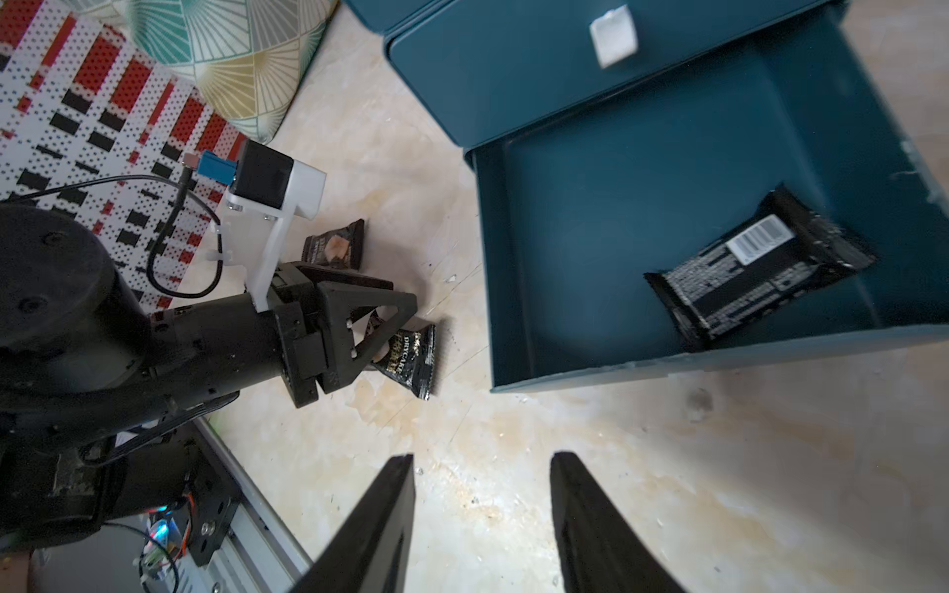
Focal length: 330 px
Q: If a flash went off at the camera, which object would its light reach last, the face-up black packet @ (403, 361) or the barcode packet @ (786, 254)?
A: The face-up black packet
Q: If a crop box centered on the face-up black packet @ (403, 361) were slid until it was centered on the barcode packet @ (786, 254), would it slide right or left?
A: Right
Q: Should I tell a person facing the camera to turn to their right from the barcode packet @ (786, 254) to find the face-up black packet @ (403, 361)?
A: Yes
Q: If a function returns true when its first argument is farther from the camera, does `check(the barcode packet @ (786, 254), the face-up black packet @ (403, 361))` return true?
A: No
